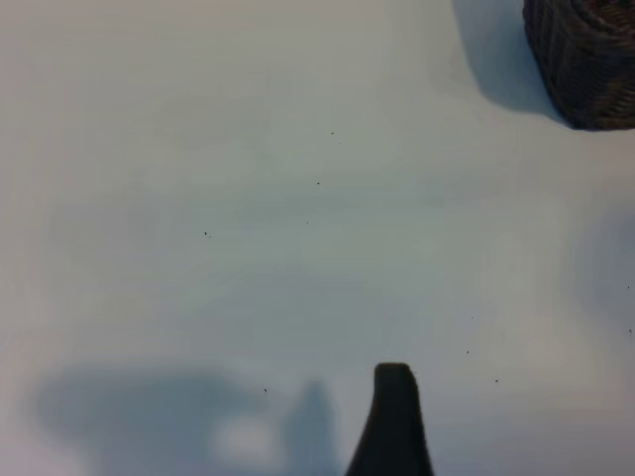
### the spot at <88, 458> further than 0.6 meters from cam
No

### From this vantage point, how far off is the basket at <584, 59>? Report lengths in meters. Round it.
Approx. 0.36 meters

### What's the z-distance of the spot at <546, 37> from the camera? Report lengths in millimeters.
Approx. 407 millimeters

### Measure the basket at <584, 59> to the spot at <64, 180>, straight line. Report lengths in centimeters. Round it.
Approx. 38 centimeters

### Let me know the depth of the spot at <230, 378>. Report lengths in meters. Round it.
Approx. 0.32 meters

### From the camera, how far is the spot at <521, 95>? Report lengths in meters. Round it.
Approx. 0.44 meters

